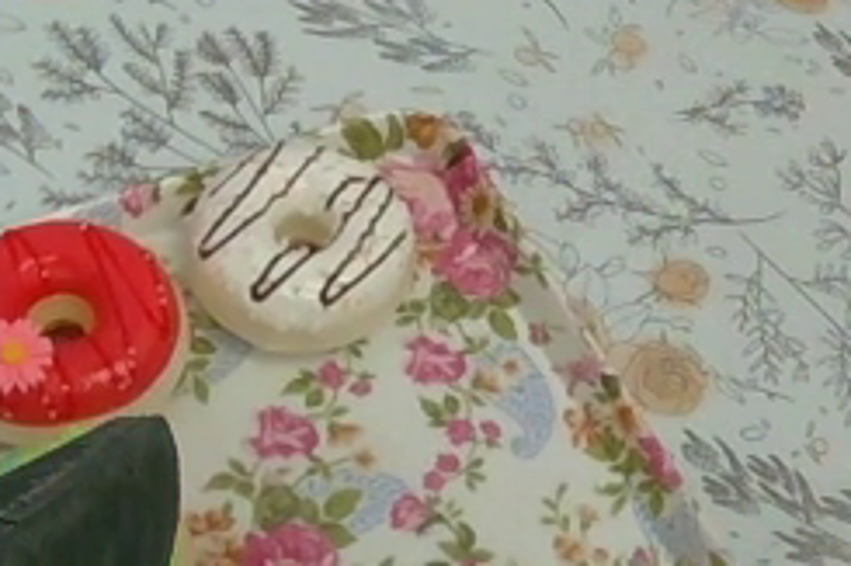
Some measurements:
If the red donut at [64, 317] slid into the white donut at [303, 237], which way would the white donut at [303, 237] get knocked from the camera's view, left or right?
(a) right
(b) left
-> (a) right
Which direction should a lid resting on the white donut at [303, 237] be shifted in the image to cover the red donut at [64, 317] instead, left or right?
(a) left
(b) right
-> (a) left
